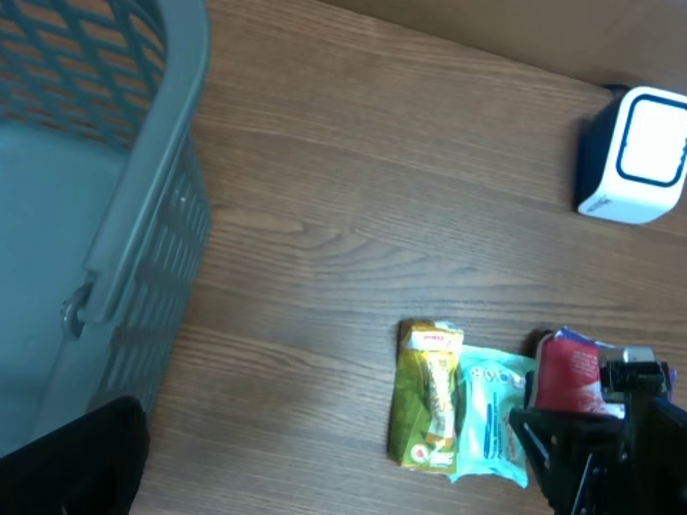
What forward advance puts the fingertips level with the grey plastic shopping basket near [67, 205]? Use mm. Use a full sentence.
To be level with the grey plastic shopping basket, the gripper must still advance 331 mm.
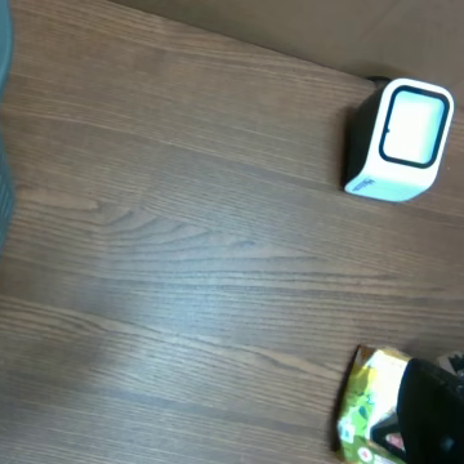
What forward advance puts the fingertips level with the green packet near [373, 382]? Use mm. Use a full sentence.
To be level with the green packet near [373, 382], the gripper must still advance 263 mm.
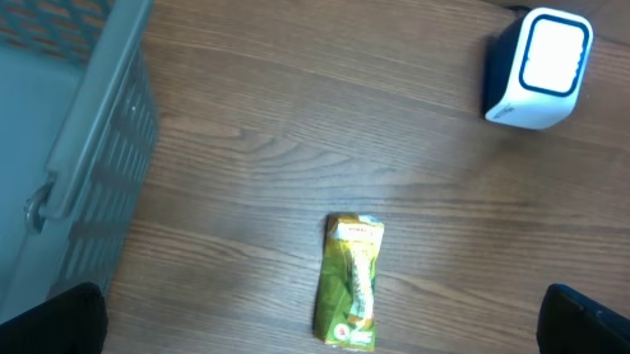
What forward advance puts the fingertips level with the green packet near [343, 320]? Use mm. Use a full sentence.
To be level with the green packet near [343, 320], the gripper must still advance 231 mm.
